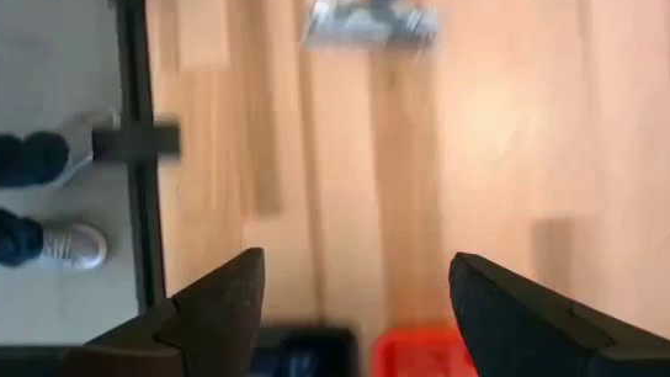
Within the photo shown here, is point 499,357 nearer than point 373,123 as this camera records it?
Yes

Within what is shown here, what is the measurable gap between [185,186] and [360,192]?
0.370 ft

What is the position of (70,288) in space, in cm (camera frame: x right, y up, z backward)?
(-74.7, -28.4, -109.0)

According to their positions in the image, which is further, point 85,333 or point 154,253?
point 85,333

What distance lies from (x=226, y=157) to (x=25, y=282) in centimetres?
120.7

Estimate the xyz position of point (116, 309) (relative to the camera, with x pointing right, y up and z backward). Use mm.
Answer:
(-613, -340, -1086)

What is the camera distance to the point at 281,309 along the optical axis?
25.0 cm

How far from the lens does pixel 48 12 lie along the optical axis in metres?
1.124

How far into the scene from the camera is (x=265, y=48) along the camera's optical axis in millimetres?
256

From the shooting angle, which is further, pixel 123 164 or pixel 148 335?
pixel 123 164

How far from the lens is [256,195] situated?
25.3cm

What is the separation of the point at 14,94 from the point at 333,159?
1290mm

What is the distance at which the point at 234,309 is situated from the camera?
0.258 feet

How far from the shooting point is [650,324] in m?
0.239

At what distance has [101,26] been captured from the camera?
111.7 centimetres

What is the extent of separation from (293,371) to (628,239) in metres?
0.209

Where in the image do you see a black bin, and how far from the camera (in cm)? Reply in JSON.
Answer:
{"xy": [294, 370], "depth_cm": 20.9}

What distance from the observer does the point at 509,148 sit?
0.246m
